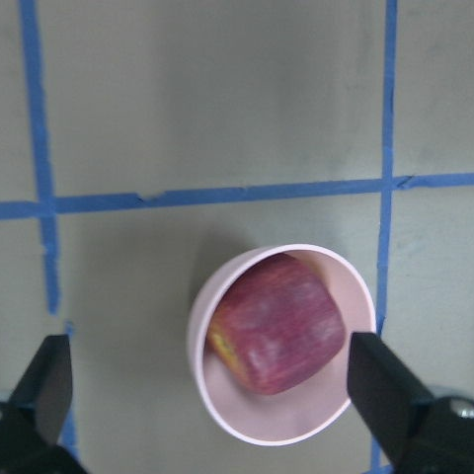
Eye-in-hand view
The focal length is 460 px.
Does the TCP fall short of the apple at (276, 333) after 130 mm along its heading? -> no
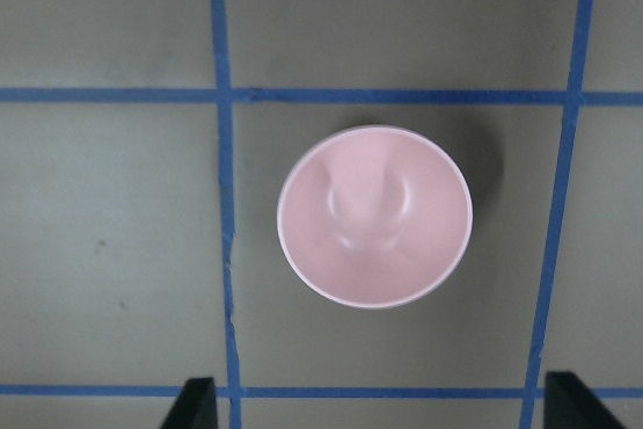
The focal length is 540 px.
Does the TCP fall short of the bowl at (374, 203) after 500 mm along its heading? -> no
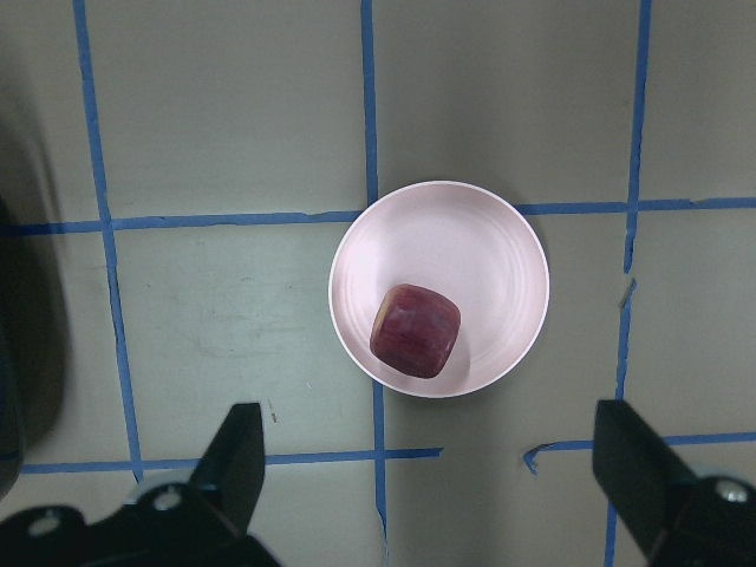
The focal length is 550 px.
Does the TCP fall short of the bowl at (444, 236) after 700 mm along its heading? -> no
